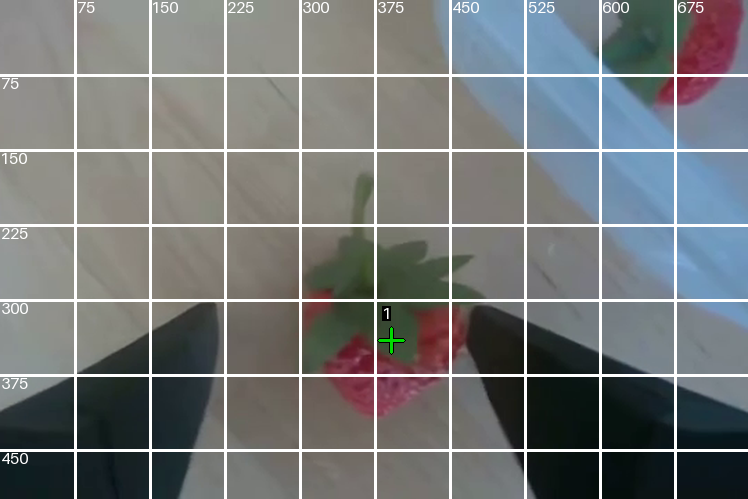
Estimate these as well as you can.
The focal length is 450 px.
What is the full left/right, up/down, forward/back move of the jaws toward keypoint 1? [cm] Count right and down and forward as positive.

+0.8, +0.1, -0.5

